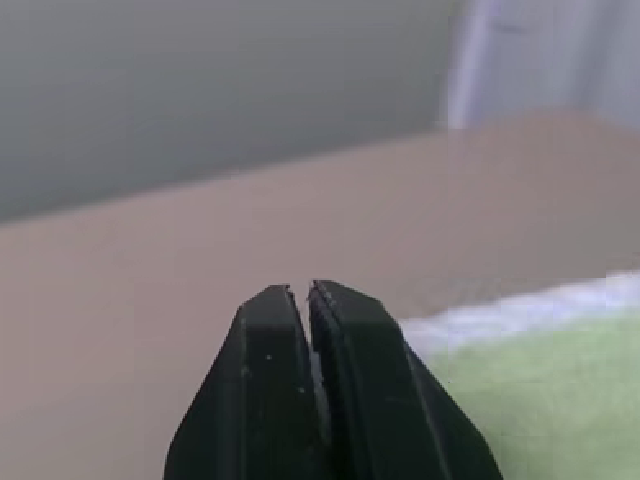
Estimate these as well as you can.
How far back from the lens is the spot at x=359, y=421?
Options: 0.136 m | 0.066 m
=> 0.066 m
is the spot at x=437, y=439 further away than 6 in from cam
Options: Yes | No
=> No
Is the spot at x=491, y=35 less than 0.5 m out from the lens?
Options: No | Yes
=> No
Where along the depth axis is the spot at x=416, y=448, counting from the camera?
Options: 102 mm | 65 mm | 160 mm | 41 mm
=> 65 mm
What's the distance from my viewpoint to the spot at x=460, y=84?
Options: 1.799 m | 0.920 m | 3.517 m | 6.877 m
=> 0.920 m
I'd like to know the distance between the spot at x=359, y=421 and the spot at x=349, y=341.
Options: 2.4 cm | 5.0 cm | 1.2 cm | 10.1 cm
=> 1.2 cm
